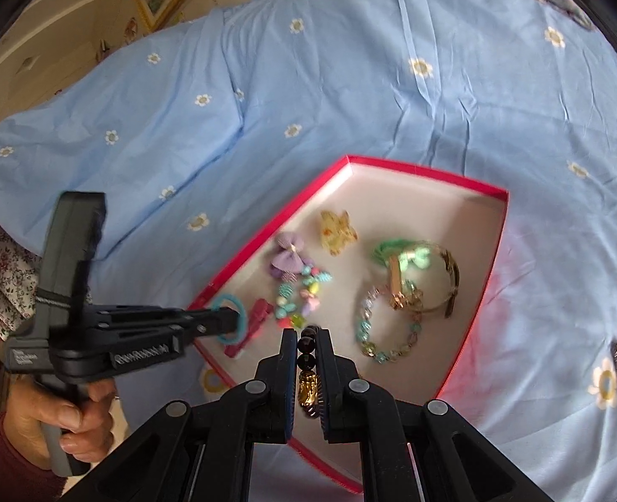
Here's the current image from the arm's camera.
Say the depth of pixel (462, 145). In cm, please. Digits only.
31.8
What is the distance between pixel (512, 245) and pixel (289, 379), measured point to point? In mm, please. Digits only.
243
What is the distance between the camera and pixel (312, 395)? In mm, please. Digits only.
104
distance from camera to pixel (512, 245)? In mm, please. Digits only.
195
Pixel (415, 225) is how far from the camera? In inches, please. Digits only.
9.7
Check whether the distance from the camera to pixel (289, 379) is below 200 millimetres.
Yes
